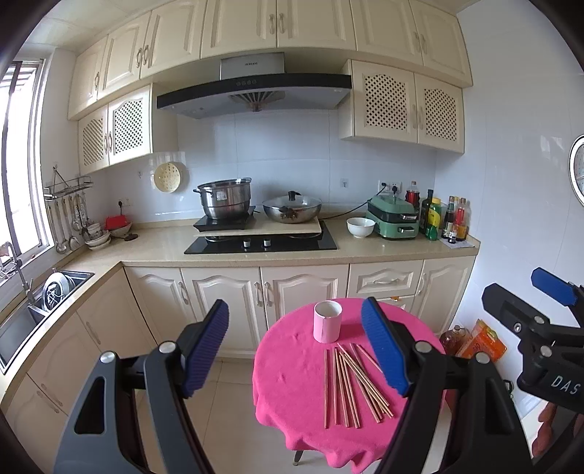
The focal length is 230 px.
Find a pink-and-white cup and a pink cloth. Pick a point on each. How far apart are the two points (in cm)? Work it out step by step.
Pink-and-white cup: at (327, 321), depth ≈ 58.8 cm
Pink cloth: at (292, 365), depth ≈ 55.3 cm
Offset in the image plane ≈ 15.4 cm
Depth offset = 58.8 − 55.3 = 3.5 cm
Distance = √(offset in the image plane² + depth offset²) = √(15.4² + 3.5²) = 15.8 cm
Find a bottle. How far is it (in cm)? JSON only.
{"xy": [452, 340], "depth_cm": 101.6}
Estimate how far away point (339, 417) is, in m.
0.391
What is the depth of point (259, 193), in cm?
143.7
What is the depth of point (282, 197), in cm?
125.2
